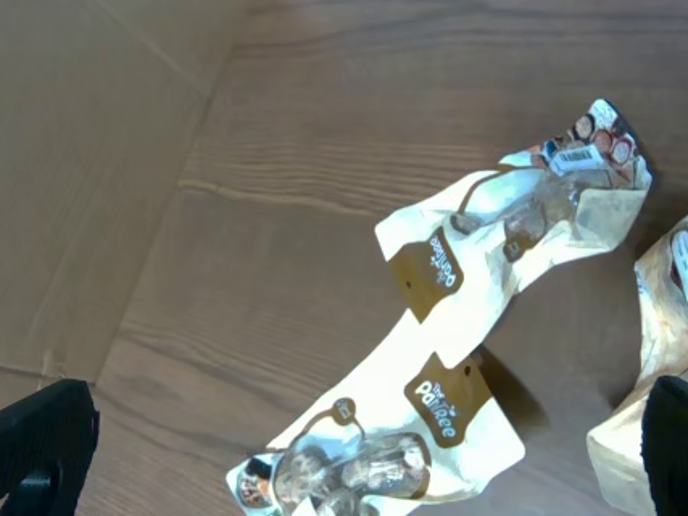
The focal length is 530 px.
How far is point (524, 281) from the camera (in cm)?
41.4
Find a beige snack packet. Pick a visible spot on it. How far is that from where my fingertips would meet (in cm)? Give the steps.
Where the fingertips would meet: at (336, 412), depth ≈ 9.5 cm
Beige snack packet: at (540, 212), depth ≈ 40.5 cm
Ahead = object depth - fingertip depth = 40.5 - 9.5 = 31.0 cm
Right of the fingertips ≈ 15.4 cm
Down from the fingertips ≈ -4.5 cm
Straight-line distance = sqrt(ahead^2 + right^2 + down^2) = sqrt(31.0^2 + 15.4^2 + (-4.5)^2) = 34.9 cm
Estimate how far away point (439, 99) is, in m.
0.530
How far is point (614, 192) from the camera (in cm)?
35.4
